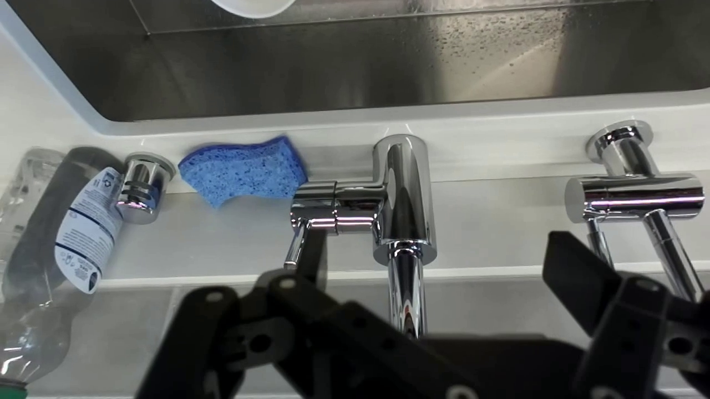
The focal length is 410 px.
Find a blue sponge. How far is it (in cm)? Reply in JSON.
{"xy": [228, 170], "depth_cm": 38.9}
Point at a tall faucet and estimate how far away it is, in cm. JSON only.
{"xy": [380, 205], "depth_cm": 34.1}
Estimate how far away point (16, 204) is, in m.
0.375
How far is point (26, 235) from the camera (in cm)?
32.8
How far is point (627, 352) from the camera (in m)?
0.082
